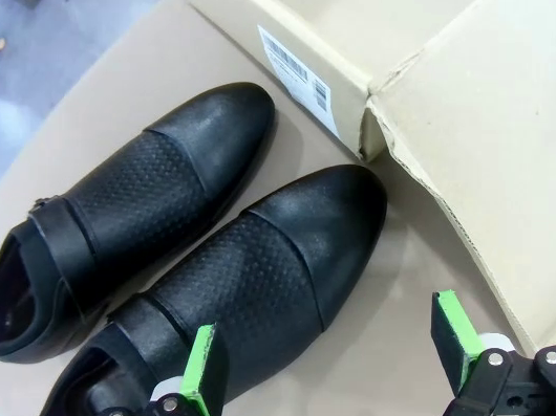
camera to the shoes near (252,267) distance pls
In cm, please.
20.4 cm
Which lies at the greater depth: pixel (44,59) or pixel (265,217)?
pixel (44,59)
